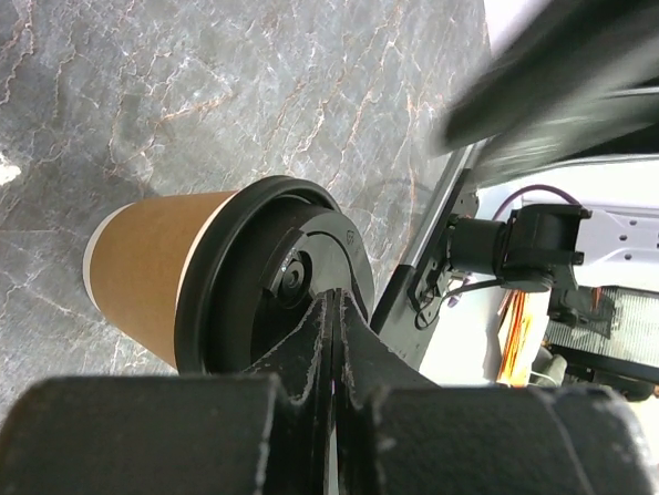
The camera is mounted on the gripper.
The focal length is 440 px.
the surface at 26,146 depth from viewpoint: 16.6 cm.
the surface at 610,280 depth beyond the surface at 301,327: 28.9 cm.
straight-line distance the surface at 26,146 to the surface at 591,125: 19.1 cm.
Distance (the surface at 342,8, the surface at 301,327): 28.0 cm.
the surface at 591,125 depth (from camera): 10.2 cm.
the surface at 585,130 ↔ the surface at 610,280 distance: 36.3 cm.
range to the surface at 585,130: 10.3 cm.
